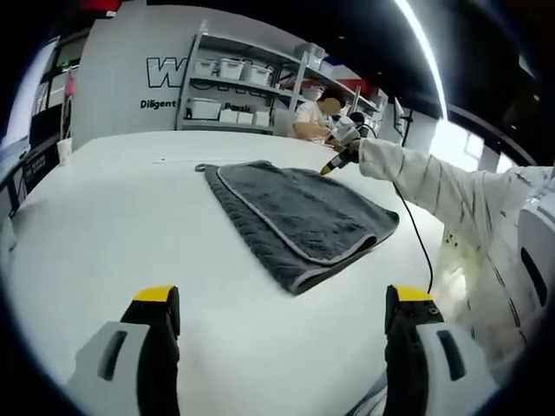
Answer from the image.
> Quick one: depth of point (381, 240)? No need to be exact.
Around 31 cm.
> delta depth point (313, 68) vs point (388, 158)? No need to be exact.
Around 180 cm.
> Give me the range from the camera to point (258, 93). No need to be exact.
Around 258 cm.
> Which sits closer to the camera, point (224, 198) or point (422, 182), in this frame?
Point (224, 198).
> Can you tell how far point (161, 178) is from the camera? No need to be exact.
Around 33 cm.
